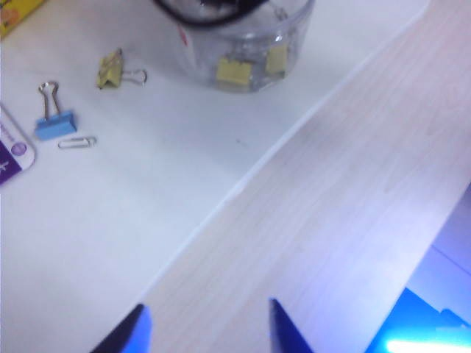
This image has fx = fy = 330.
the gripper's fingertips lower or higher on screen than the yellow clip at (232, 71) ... lower
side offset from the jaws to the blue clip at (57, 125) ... 0.127 meters left
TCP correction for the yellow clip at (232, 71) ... 0.000 meters right, 0.024 meters up
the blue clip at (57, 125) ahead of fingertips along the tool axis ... 0.167 meters
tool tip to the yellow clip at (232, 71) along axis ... 0.211 meters
